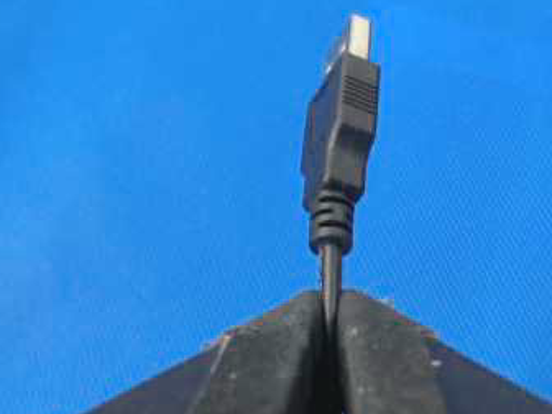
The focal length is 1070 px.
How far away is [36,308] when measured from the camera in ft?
0.854

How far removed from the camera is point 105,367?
0.823 ft

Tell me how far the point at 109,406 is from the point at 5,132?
19.6cm

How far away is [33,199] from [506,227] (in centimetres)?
12.1

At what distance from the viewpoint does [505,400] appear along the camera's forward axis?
10.5 cm

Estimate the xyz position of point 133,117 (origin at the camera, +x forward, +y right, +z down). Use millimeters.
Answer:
(291, -38, -24)

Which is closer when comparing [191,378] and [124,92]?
[191,378]

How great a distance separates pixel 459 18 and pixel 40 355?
150 millimetres

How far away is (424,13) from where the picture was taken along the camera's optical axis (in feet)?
1.013

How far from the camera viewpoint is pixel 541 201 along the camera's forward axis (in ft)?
0.895

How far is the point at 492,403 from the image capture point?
0.103 meters

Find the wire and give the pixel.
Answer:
(331, 262)

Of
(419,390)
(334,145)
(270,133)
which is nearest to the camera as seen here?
(419,390)

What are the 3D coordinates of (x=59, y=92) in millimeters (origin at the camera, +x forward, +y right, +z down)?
(297, -58, -31)

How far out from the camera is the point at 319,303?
14.2 cm

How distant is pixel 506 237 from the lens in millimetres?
267

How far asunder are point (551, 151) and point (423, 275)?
52mm

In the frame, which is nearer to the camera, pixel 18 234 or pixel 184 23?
pixel 18 234
